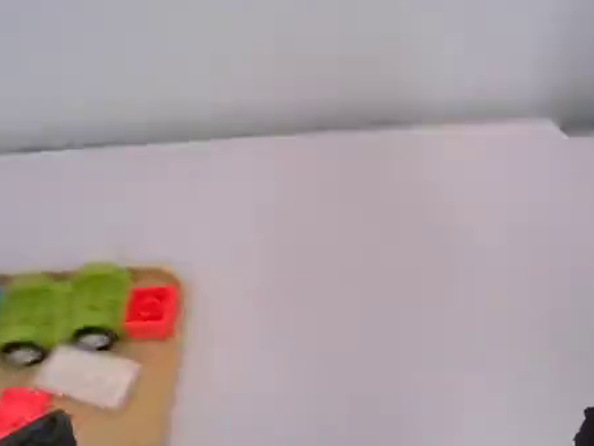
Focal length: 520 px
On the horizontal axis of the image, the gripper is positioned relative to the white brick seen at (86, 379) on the right.
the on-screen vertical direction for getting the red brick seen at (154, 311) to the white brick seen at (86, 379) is down
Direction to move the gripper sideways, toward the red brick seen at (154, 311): left.
